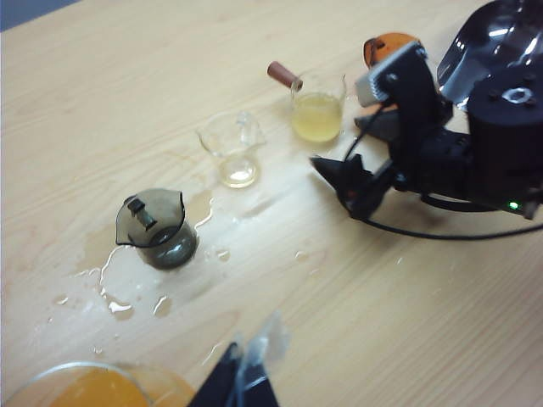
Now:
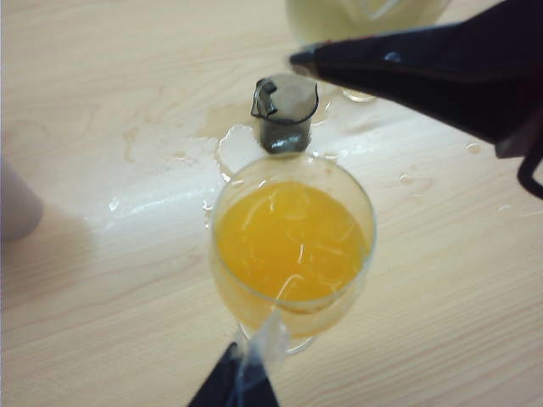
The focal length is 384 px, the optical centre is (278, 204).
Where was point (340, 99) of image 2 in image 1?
[222, 190]
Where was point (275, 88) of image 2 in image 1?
[143, 204]
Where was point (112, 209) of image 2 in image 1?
out of view
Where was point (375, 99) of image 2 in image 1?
[258, 179]
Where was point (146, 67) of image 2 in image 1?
[14, 209]
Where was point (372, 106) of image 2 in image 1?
[256, 187]
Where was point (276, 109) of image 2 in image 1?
[154, 221]
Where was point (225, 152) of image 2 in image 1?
[109, 280]
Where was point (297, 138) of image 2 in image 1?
[179, 248]
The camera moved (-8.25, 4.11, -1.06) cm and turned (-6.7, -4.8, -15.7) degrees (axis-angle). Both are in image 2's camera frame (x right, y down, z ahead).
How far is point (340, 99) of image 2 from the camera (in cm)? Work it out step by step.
Match in image 1: (222, 190)
Lens distortion: small
Without the rotation = (222, 190) rotated by (6.7, 4.8, 15.7) degrees = (266, 135)
Parallax in x = 266 − 340 = -74 px
Pixels from centre = 266 − 278 = -12 px
Depth = (focal length × move right − pixels from centre × move ahead) ÷ parallax = (384 × (-8.25) − (-12) × (-1.06)) ÷ (-74) = (-3168 − 12.72) ÷ (-74) = -3180.72 ÷ (-74) = 43.0 cm
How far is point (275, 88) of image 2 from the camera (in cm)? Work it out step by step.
Match in image 1: (143, 204)
Lens distortion: small
Without the rotation = (143, 204) rotated by (6.7, 4.8, 15.7) degrees = (187, 128)
Parallax in x = 187 − 275 = -88 px
Pixels from centre = 187 − 278 = -91 px
Depth = (focal length × move right − pixels from centre × move ahead) ÷ parallax = (384 × (-8.25) − (-91) × (-1.06)) ÷ (-88) = (-3168 − 96.46) ÷ (-88) = -3264.46 ÷ (-88) = 37.1 cm
